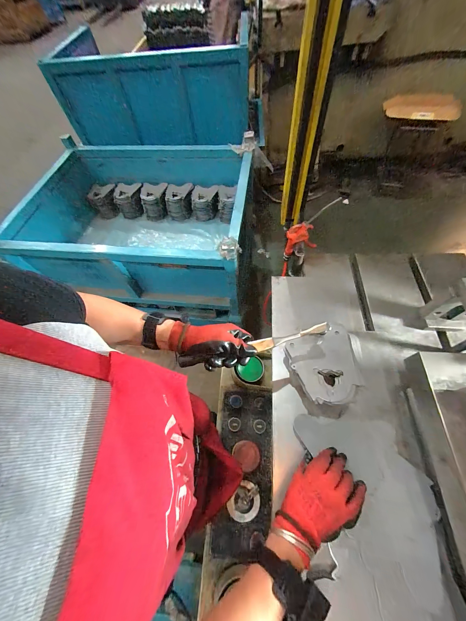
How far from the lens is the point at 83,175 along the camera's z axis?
1128 millimetres

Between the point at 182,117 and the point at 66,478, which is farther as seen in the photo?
the point at 182,117

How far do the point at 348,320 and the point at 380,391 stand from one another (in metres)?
0.170

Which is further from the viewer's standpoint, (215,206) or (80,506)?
(215,206)

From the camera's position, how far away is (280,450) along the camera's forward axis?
0.456 m

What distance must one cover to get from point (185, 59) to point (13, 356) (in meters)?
1.346

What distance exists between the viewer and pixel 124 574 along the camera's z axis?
0.519ft

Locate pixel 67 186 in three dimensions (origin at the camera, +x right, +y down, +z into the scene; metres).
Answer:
(-0.794, -0.598, 1.109)

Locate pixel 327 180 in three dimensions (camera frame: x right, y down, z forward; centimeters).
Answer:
(89.4, -123.2, 218.5)

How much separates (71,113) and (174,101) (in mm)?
553

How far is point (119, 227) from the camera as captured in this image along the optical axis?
121.9cm

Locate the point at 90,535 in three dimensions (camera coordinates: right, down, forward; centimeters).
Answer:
(-9.1, 14.3, 14.6)

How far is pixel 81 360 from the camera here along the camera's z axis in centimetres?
19.8

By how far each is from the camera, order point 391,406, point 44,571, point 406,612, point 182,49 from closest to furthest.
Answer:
point 44,571 < point 406,612 < point 391,406 < point 182,49

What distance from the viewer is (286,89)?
1.695m

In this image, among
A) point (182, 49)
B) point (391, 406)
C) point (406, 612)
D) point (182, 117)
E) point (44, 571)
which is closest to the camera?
point (44, 571)

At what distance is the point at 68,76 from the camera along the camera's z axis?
1041mm

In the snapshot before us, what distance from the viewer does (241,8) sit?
4.887 feet

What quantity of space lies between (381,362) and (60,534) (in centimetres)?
58.4

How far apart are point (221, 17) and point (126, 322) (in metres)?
2.371

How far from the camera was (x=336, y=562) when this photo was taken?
0.365 meters

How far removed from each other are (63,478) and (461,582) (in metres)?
0.541

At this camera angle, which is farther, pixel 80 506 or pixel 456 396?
pixel 456 396
